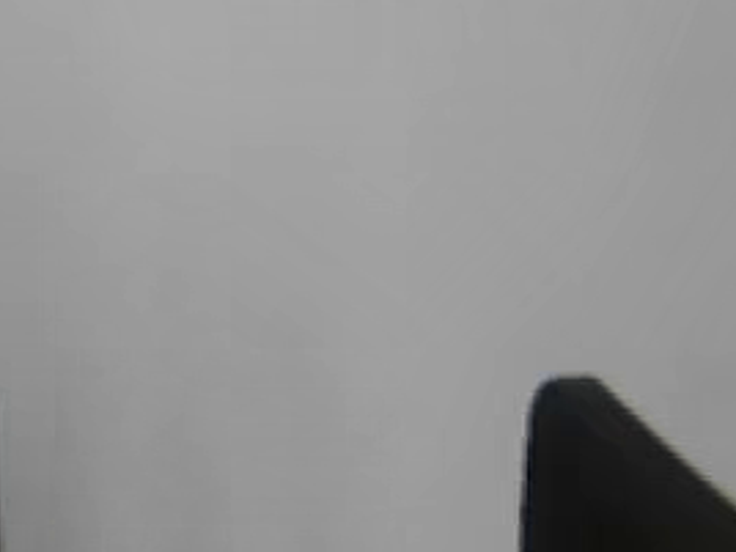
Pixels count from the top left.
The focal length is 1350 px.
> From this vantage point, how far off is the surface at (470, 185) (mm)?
Estimated at 421 millimetres.
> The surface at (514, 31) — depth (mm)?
That's 453 millimetres.
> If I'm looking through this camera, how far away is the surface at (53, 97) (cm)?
Roughly 43.3 centimetres from the viewpoint.
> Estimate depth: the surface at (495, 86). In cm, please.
44.1 centimetres or so.
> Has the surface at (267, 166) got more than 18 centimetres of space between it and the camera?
Yes.
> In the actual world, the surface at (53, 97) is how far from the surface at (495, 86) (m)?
Straight line: 0.145 metres.
